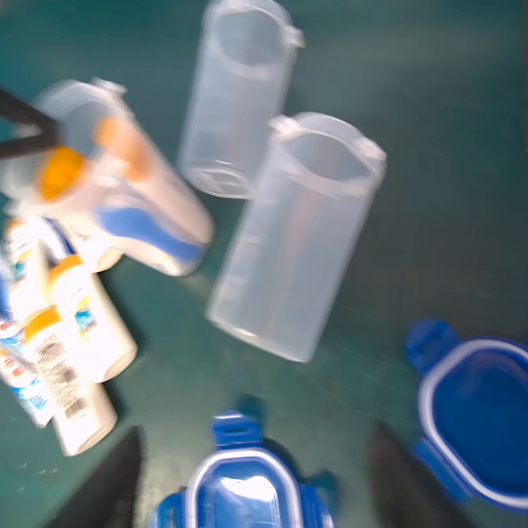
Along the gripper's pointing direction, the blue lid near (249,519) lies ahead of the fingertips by 6.1cm.
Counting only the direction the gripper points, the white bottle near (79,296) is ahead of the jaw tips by 18.9cm.
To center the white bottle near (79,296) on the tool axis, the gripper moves 15.7cm left and 7.0cm down.
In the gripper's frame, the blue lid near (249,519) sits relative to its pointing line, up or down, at 15.4cm down.
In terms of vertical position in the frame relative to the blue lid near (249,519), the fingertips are further up.
